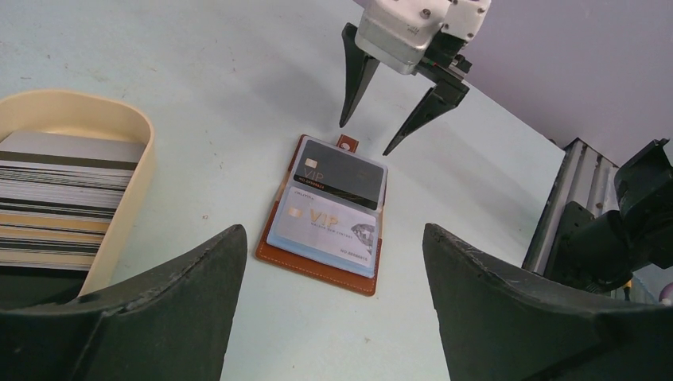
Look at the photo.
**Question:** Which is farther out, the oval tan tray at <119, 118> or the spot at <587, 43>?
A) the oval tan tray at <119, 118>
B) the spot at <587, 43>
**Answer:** B

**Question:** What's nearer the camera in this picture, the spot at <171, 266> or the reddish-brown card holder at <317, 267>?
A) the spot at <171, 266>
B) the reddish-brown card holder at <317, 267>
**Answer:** A

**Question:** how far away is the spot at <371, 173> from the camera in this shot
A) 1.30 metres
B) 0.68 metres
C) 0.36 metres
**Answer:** C

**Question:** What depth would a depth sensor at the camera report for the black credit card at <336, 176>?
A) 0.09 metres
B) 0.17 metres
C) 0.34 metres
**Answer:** C

